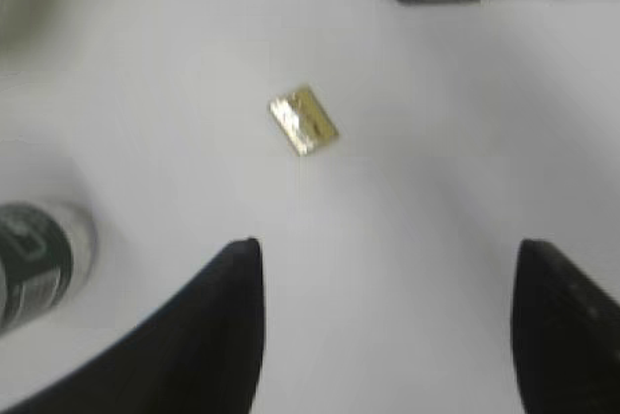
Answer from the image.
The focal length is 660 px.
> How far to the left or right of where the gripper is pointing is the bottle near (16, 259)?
14.9 centimetres left.
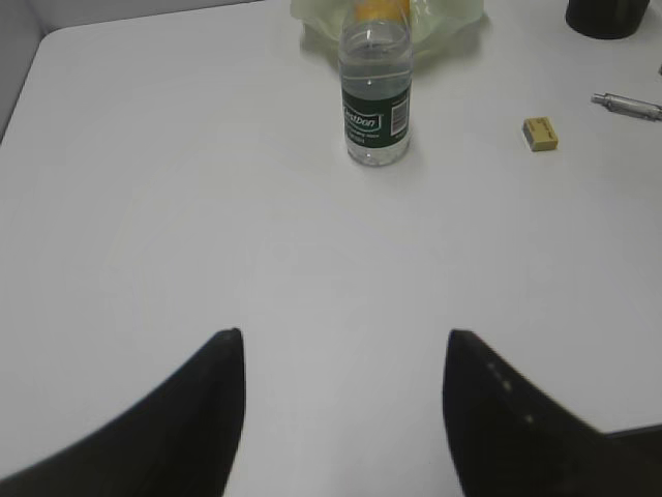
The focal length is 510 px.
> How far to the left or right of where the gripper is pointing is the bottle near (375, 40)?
2.8 centimetres right.
